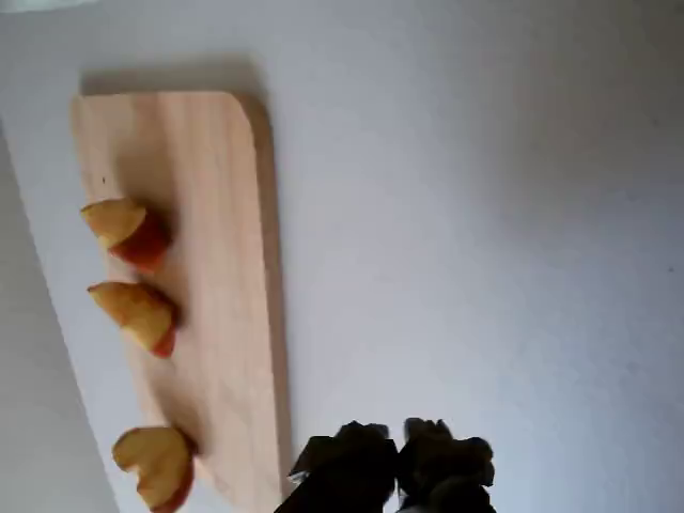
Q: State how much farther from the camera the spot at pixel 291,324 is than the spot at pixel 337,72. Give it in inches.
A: 2.1
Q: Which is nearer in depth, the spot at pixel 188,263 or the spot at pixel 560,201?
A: spot at pixel 560,201
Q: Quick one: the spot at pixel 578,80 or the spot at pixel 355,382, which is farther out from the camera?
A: spot at pixel 355,382
